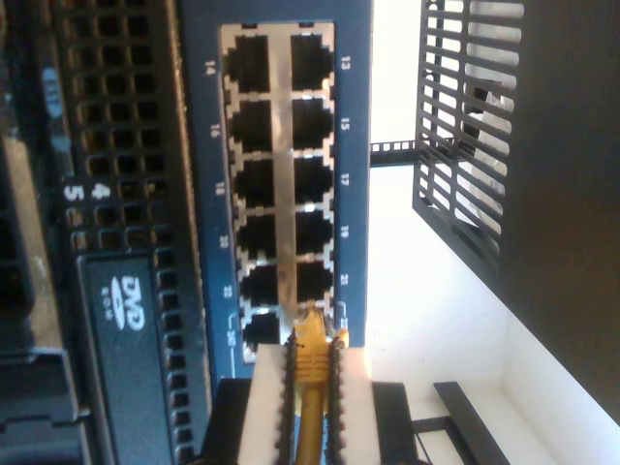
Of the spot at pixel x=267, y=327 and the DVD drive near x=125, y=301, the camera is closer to the DVD drive near x=125, y=301.
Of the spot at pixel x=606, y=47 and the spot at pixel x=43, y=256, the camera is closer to the spot at pixel x=43, y=256.
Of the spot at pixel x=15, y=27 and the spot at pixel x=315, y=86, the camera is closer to the spot at pixel x=15, y=27.
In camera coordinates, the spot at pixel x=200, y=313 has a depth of 14.9 cm.
